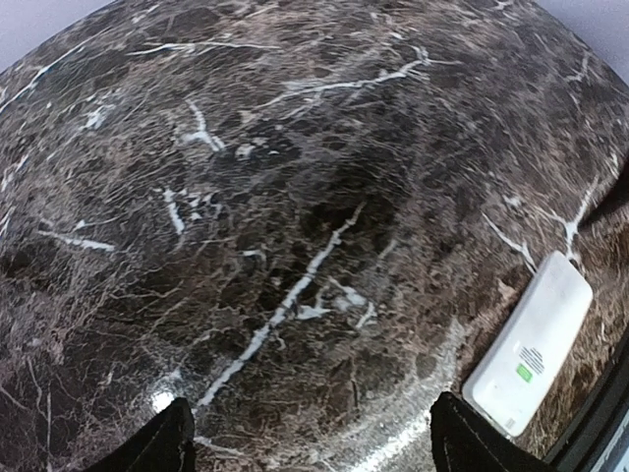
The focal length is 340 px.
To line the gripper up with the remote control seen at (531, 344), it needs to move 14.9 cm right.
In the gripper's forward direction, the gap from the tips to the remote control seen at (531, 344) measures 7.8 cm.
